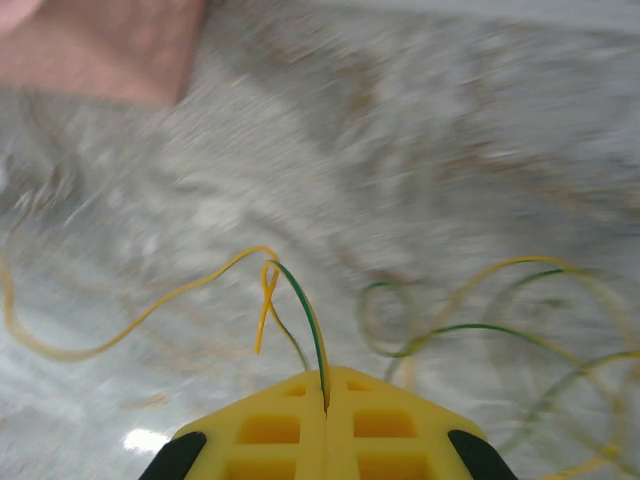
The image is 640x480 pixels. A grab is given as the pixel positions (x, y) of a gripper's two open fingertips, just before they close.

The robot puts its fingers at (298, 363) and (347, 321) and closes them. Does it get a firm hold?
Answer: Yes

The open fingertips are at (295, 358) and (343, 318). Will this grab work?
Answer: Yes

